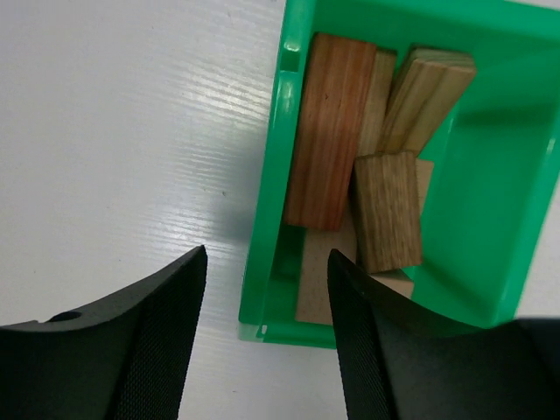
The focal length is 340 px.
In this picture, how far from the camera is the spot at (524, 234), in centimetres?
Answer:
14.9 cm
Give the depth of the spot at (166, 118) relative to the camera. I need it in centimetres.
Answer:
20.1 cm
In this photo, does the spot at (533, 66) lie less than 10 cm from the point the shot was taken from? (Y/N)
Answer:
N
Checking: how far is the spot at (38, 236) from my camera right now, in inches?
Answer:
8.4 in
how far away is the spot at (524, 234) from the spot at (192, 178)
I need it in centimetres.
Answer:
17.5 cm
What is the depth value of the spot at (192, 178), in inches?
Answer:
8.2 in
